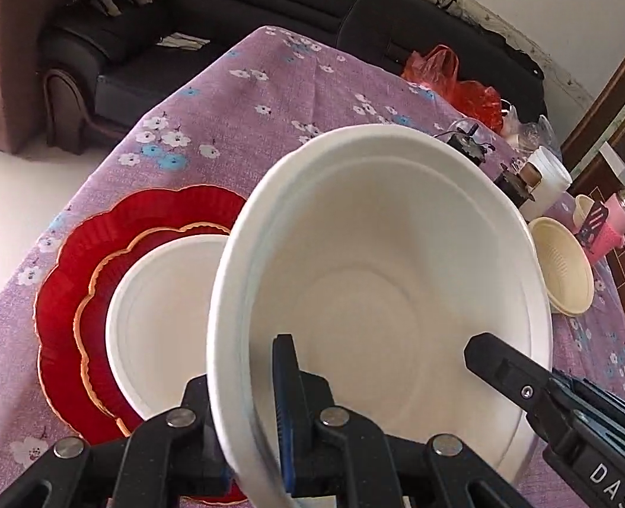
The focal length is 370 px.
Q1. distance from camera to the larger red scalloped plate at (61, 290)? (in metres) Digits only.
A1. 0.171

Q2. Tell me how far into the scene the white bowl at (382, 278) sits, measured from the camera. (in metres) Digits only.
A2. 0.162

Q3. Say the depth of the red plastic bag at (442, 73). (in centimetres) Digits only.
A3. 105.5

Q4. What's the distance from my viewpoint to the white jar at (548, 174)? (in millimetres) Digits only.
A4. 485

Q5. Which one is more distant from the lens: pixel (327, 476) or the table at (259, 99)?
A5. table at (259, 99)

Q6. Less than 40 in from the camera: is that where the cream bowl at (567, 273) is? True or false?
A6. True.

